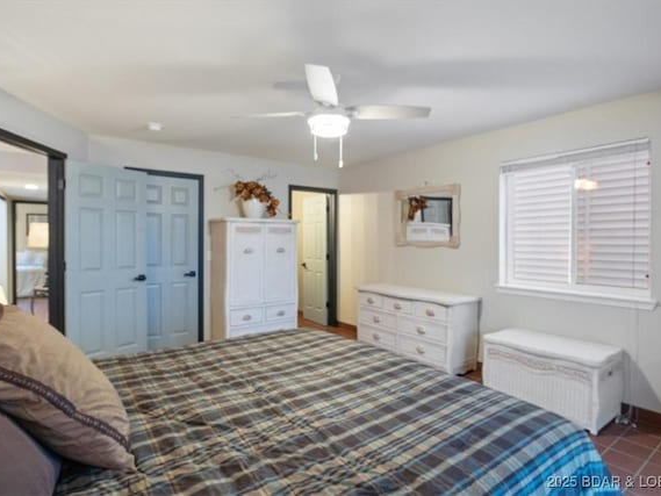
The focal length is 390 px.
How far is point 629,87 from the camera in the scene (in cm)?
249

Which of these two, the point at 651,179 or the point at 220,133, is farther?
the point at 220,133

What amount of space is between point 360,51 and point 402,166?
255cm

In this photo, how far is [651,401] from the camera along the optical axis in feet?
8.57

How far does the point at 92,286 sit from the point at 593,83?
4168mm

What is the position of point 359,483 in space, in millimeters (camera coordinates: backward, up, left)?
(-1012, -615, -76)

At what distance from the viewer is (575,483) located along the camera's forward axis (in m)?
1.26

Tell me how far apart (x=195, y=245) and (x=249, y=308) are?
95 centimetres

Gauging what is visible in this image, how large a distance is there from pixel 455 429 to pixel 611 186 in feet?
8.29

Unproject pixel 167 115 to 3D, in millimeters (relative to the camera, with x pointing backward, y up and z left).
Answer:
(-3160, 1064, 1305)

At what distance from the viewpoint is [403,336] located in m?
3.85

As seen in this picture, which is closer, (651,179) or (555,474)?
(555,474)

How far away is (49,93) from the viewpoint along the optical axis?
8.93ft

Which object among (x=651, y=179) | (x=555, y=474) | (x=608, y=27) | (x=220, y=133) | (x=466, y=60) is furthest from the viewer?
(x=220, y=133)

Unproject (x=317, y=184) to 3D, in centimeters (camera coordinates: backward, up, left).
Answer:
(-532, 87, 17)

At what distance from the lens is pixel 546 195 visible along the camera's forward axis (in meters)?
3.25

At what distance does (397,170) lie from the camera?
180 inches

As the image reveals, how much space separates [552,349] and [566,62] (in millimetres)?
1866

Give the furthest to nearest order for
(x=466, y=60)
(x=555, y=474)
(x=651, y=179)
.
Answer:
(x=651, y=179)
(x=466, y=60)
(x=555, y=474)

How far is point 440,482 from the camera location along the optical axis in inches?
40.0

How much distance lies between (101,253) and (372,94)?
9.03 feet

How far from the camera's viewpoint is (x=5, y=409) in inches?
36.4

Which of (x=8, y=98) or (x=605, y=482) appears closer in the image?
(x=605, y=482)
